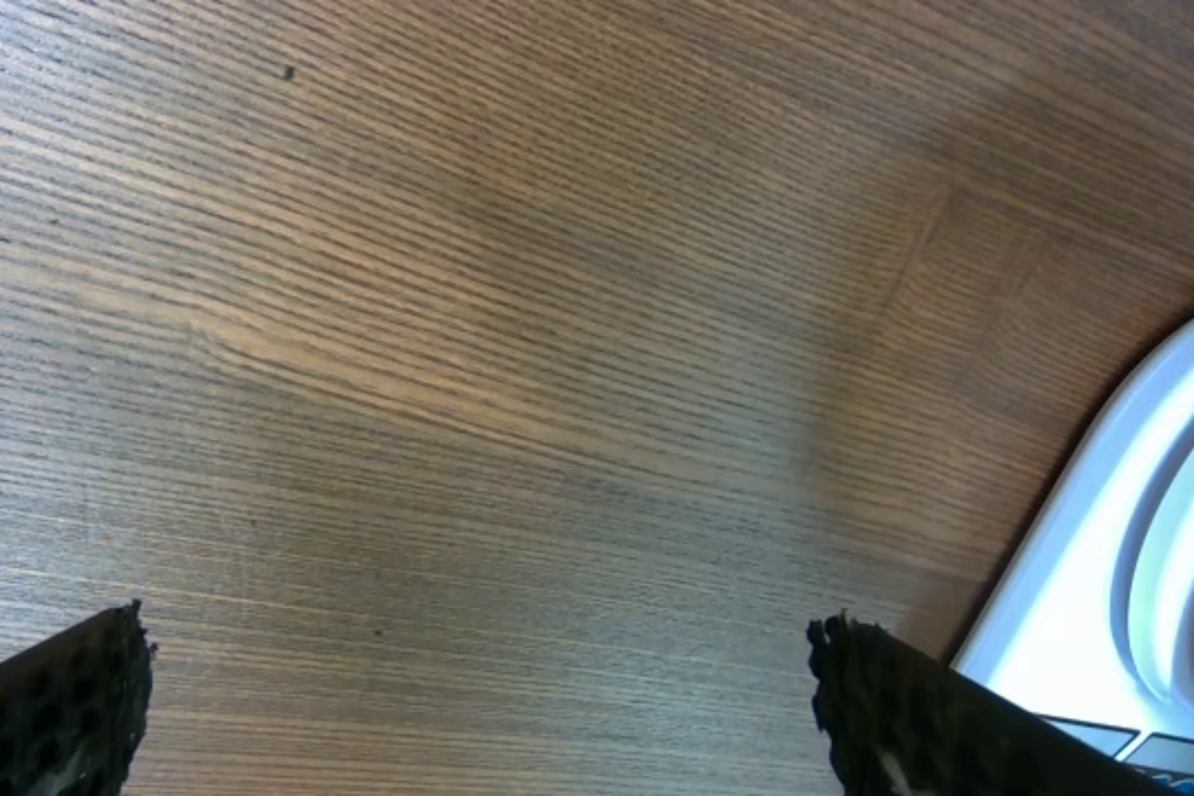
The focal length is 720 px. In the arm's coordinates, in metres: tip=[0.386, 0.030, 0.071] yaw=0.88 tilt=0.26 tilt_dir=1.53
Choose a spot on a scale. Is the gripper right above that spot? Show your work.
Scale: at (1084, 651)
Where the gripper would land: (424, 439)
Error right in the image ~ 0.200 m
Error up in the image ~ -0.075 m
Image right, in the arm's axes = (cos(yaw), sin(yaw)) = (cos(0.88), sin(0.88)) = (0.637, 0.771)
Image up, in the arm's axes = (-sin(yaw), cos(yaw)) = (-0.771, 0.637)
Move = error right * image right + error up * image up = 0.200 * (0.637, 0.771) + (-0.075) * (-0.771, 0.637) = (0.185, 0.106) m
Goal = tip + move = (0.386, 0.030) + (0.185, 0.106) = (0.571, 0.136) m
Length of the move = sqrt(0.185**2 + 0.106**2) = 0.213 m
Lined up (within 0.02 m)? 0.213 >= 0.02, so no
